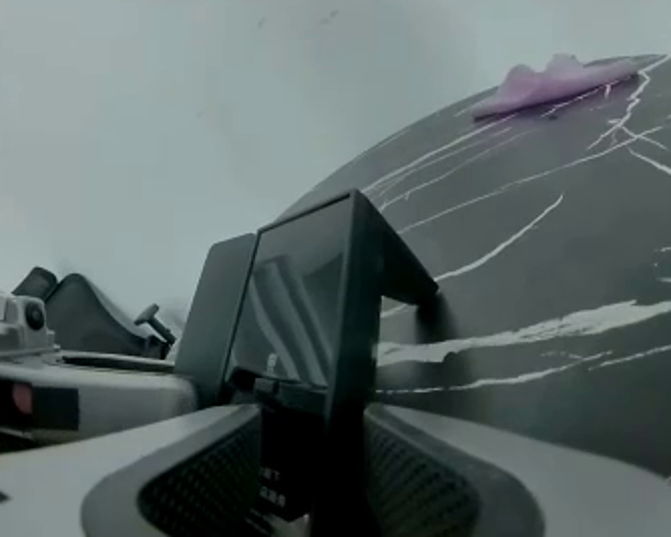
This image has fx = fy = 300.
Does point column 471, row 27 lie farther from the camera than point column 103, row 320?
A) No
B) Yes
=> A)
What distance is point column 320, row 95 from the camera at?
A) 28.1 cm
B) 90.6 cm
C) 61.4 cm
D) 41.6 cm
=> C)
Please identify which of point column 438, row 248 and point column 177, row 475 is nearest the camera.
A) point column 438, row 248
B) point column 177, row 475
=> B)
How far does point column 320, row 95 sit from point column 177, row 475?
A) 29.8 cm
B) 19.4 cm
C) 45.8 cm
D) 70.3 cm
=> D)
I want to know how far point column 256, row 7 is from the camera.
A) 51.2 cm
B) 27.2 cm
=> A)
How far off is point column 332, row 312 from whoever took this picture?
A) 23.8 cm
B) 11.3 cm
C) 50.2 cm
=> B)
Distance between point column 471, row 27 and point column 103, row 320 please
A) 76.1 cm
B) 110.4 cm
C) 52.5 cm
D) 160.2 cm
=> D)
